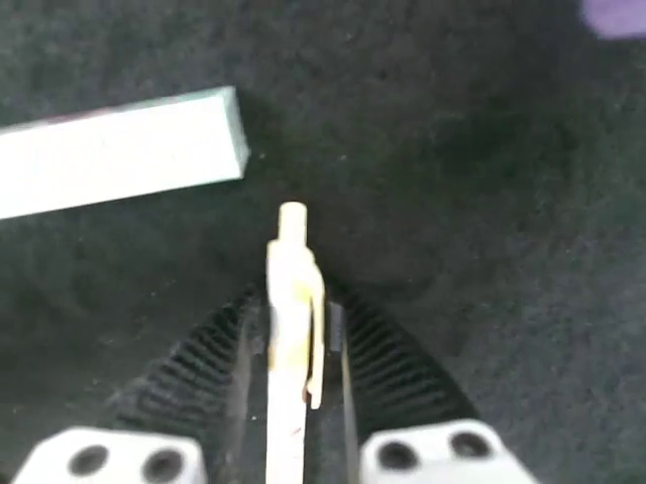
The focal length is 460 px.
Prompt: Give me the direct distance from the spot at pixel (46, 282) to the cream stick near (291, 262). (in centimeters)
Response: About 6.4 cm.

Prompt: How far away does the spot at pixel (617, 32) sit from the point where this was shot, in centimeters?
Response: About 9.6 cm.

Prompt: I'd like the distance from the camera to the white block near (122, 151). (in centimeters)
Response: About 10.0 cm.

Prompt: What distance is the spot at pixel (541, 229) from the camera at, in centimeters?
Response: About 11.3 cm.

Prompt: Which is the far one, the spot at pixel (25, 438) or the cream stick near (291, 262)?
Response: The spot at pixel (25, 438).

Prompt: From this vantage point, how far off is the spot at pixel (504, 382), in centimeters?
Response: About 13.2 cm.

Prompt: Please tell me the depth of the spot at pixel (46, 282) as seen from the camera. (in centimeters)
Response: About 12.0 cm.

